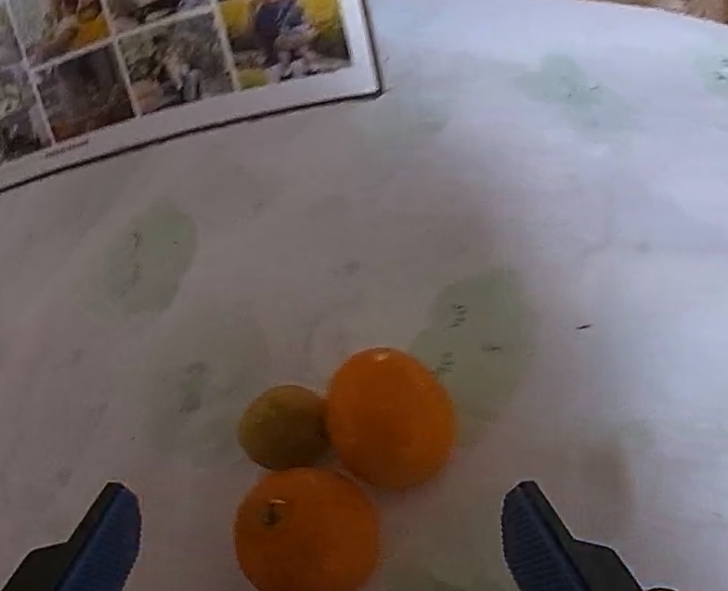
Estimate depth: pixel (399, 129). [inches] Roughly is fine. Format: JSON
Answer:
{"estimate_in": 11}
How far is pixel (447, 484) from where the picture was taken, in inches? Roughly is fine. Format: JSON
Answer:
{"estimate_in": 6}
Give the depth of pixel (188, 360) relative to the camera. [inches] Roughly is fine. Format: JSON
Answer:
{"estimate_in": 8}
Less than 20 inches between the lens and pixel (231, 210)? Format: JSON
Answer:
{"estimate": true}
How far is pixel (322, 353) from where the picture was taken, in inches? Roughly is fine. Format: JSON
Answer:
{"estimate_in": 8}
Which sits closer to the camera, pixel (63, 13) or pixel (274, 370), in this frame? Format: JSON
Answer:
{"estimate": "pixel (274, 370)"}
